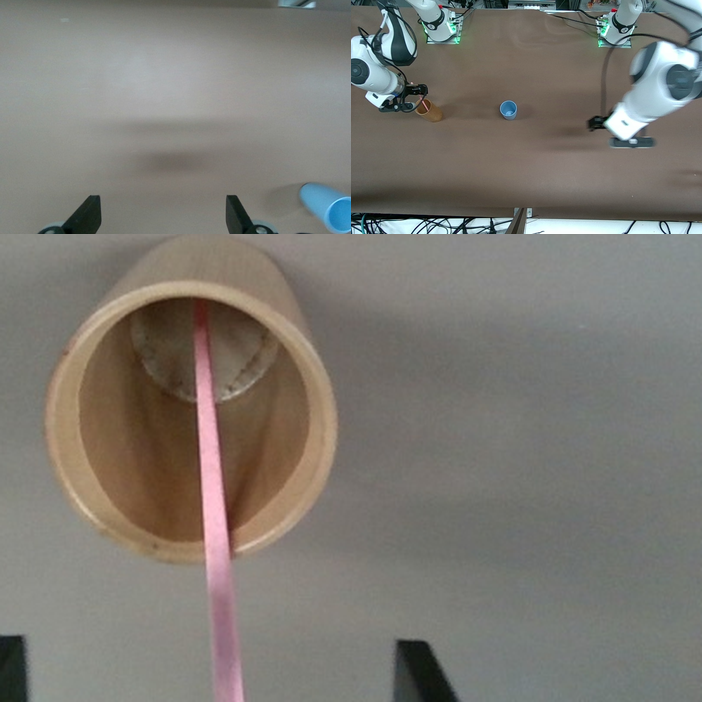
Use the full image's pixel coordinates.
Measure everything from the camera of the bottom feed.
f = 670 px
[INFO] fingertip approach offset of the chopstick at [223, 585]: 2 centimetres
